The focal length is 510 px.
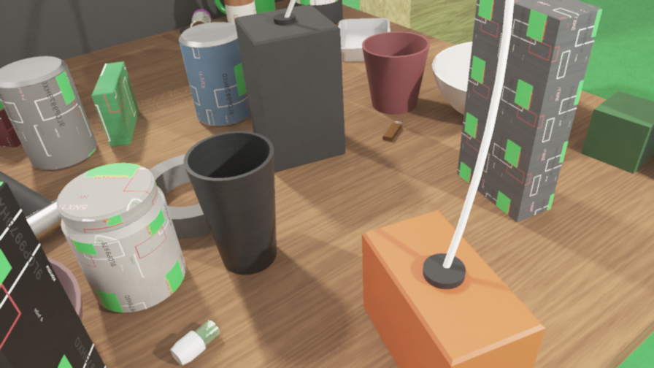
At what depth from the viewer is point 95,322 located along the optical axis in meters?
0.402

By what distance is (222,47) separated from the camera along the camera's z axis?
580mm

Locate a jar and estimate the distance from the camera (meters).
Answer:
(122, 236), 0.360 meters

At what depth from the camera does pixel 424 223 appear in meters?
0.353

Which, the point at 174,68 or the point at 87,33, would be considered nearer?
the point at 174,68

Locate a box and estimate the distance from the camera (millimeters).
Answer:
(525,98), 408 millimeters

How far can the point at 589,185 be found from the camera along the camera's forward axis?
0.503 meters

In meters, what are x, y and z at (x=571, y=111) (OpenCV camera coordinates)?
(0.199, -0.059, 0.415)

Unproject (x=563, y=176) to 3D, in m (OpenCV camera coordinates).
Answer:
(0.240, -0.008, 0.518)

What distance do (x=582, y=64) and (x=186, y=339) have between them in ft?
1.182

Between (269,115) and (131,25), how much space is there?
1.711 ft

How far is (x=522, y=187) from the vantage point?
444 mm

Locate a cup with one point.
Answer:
(395, 72)

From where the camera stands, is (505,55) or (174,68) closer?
(505,55)

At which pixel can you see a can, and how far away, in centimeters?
[47, 112], 53.9 centimeters

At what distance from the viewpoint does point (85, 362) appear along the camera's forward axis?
0.894 ft

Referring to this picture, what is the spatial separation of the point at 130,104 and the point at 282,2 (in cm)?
49.8

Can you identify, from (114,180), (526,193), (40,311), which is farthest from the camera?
(526,193)

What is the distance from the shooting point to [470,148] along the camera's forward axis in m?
0.496

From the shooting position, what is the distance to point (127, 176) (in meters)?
0.386

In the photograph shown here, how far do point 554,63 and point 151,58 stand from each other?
2.166 ft
